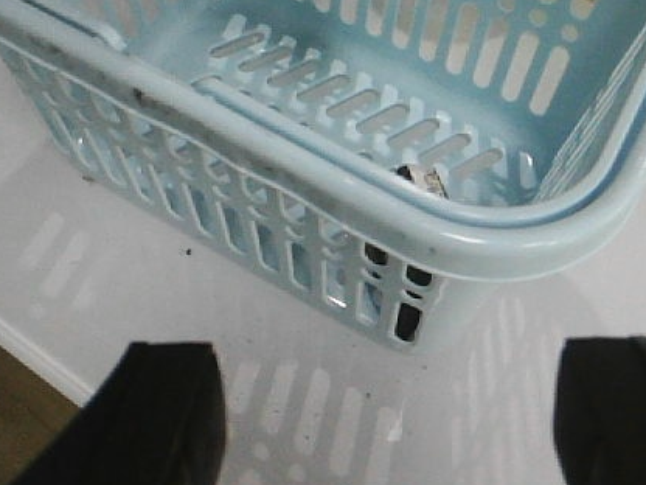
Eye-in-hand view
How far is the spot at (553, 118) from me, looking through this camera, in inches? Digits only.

17

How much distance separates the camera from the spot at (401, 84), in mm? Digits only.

486

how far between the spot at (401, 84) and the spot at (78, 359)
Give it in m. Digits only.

0.25

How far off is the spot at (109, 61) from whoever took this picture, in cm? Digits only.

25

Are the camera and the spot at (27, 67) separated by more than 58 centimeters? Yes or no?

No.

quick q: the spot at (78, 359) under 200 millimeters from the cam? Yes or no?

No.

